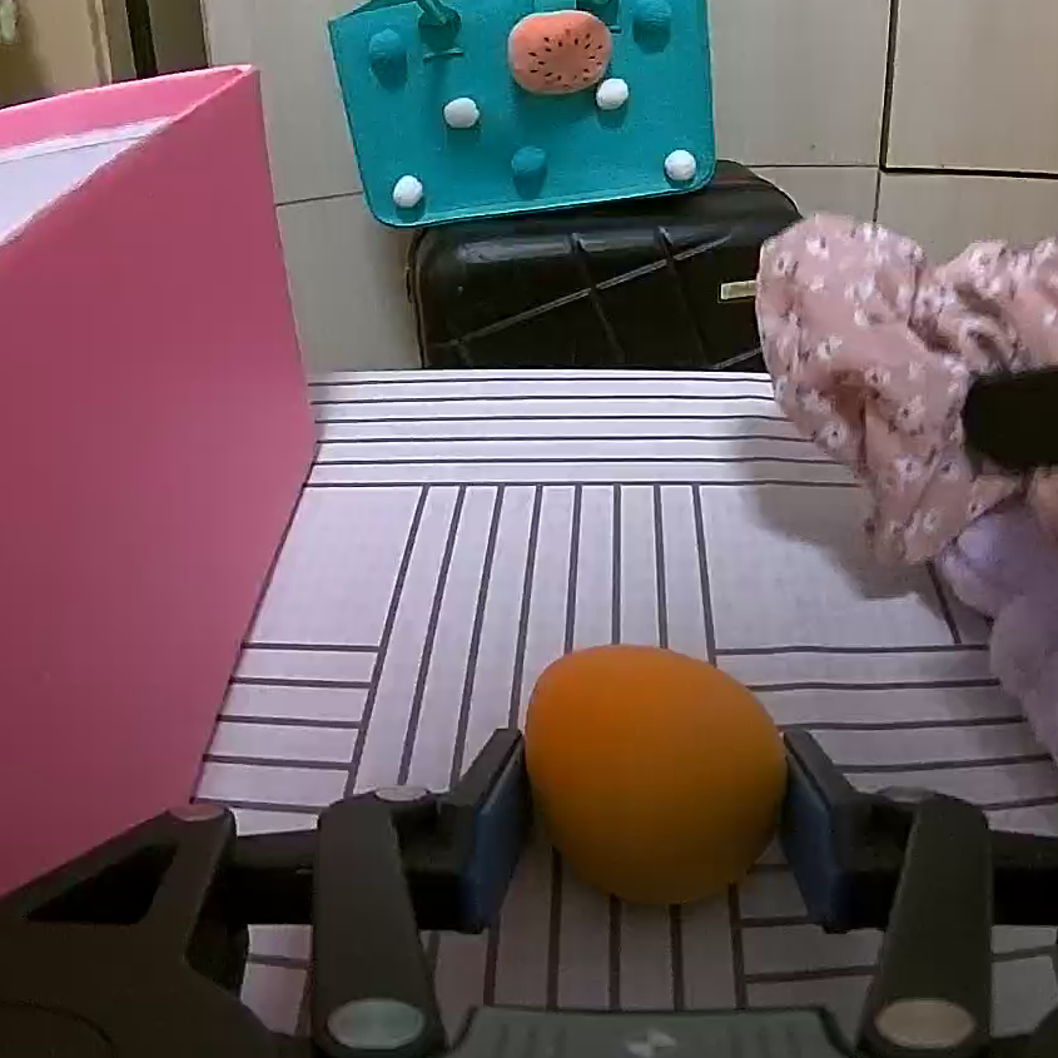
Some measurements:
Query: Which of the pink floral cloth and the orange ball at pixel (657,765) is at the front, depth-wise? Answer in JSON.
Result: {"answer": "orange ball"}
Query: teleop here, will the orange ball at pixel (657,765) fit between the pads at 6.1 cm open? Answer in JSON.
Result: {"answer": true}
